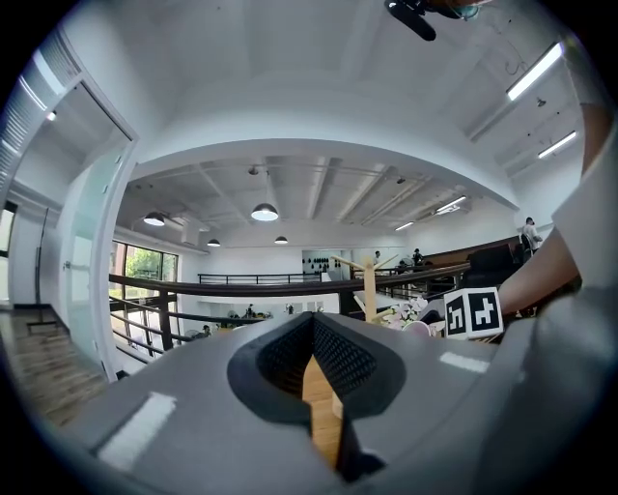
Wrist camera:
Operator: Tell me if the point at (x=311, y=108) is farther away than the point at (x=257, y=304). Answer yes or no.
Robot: No
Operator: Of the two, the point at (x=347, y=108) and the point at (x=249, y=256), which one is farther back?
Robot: point at (x=249, y=256)
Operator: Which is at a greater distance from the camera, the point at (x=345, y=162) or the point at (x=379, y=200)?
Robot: point at (x=379, y=200)
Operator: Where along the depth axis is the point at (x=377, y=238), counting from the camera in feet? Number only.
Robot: 23.3
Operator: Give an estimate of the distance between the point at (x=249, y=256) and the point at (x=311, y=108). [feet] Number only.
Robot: 20.8
